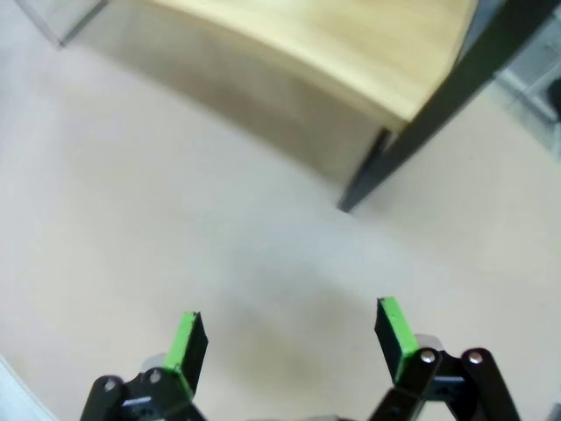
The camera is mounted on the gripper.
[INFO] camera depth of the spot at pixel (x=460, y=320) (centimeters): 23
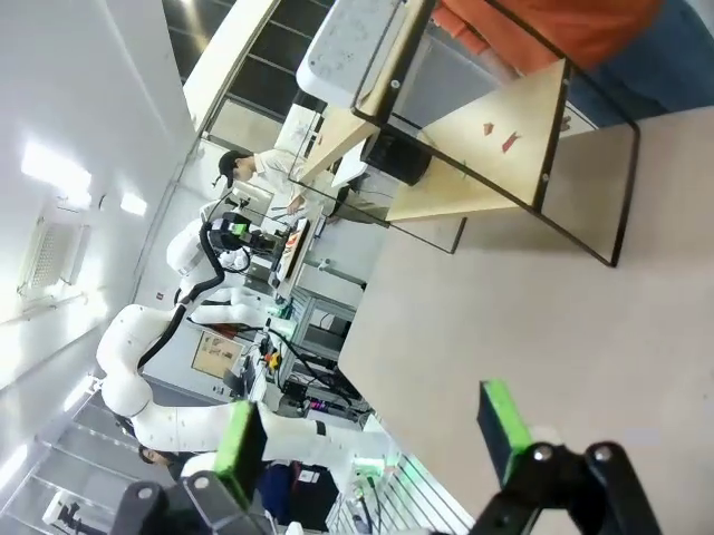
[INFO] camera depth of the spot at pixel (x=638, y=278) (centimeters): 39
